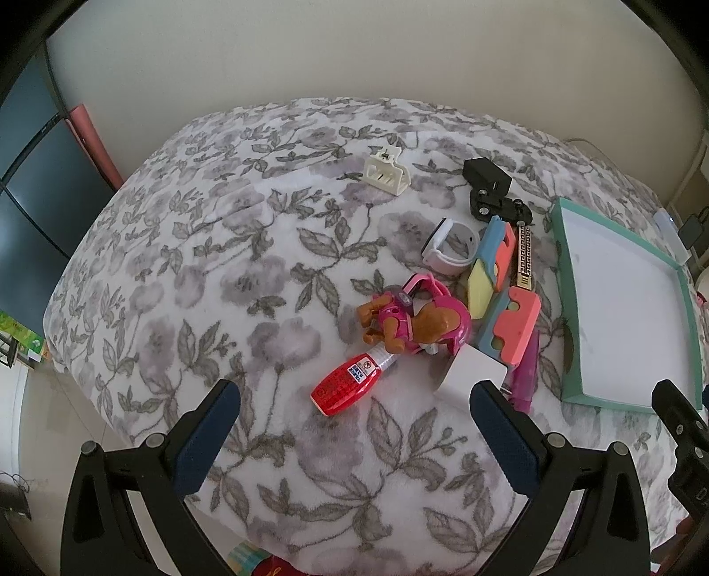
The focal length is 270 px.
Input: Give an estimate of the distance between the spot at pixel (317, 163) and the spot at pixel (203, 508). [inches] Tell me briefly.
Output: Roughly 16.0 in in a straight line.
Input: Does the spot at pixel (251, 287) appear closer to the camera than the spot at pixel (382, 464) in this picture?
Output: No
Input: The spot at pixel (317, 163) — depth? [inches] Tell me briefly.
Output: Depth: 12.6 in.
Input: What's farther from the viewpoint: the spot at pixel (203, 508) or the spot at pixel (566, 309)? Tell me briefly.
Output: Probably the spot at pixel (566, 309).
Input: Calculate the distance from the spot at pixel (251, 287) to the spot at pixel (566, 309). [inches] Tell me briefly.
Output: They're about 12.3 in apart.
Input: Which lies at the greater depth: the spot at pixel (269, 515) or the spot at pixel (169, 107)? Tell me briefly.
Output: The spot at pixel (169, 107) is further.
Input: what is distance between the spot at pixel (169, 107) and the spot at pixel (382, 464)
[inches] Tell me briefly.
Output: It's about 42.0 in.
